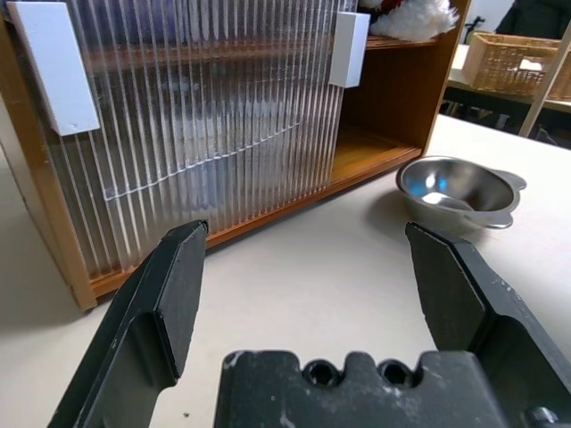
What distance separates the wicker basket seen at 517,62 from the camera (mm)? Answer in a sentence.
Answer:
It's 967 millimetres away.
distance from camera to pixel 26,28 (mm)? Answer in a sentence.
Answer:
The camera is 156 millimetres from pixel 26,28.
which of pixel 276,155 and pixel 498,178 does the camera see from farther away
Answer in a sentence.
Answer:
It's pixel 498,178.
Tell me the depth offset from pixel 557,403 to pixel 35,82. I need it in mm. Tell me briefly.
Answer:
By about 112 millimetres.
Does pixel 197,45 appear closer to the camera than pixel 512,372 in this picture? Yes or no?
Answer:
No.
How far off is the wicker basket seen at 517,62 from pixel 197,45 (mm)? Answer in a sentence.
Answer:
They're about 1070 millimetres apart.
